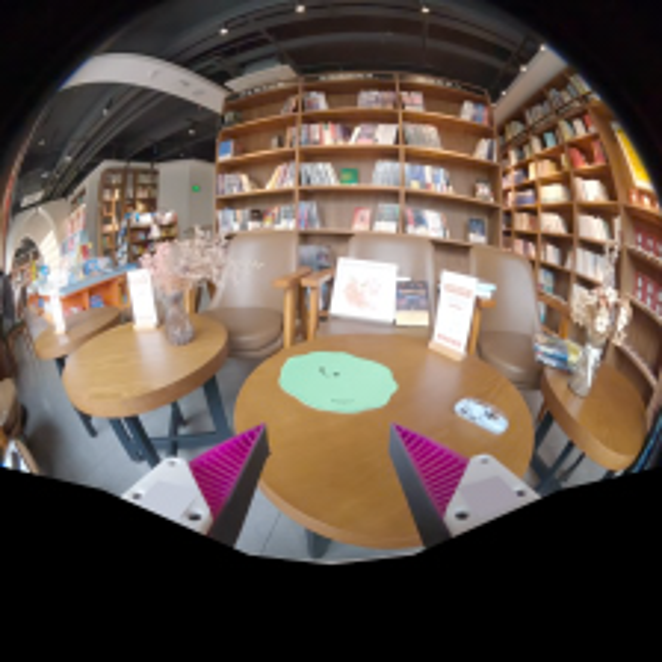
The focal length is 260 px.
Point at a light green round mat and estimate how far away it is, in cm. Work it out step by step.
Position in the image: (338, 379)
Endpoints: (279, 382), (394, 382)
Span in pixels = 394 − 279 = 115 px
Real span ≈ 24.5 cm
Distance = focal length × real span ÷ span in pixels = 260 × 24.5 ÷ 115 = 55.4 cm
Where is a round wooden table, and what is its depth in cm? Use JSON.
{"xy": [326, 459], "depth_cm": 34.5}
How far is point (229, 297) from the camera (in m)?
1.38
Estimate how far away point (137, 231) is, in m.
3.89
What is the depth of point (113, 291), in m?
2.06
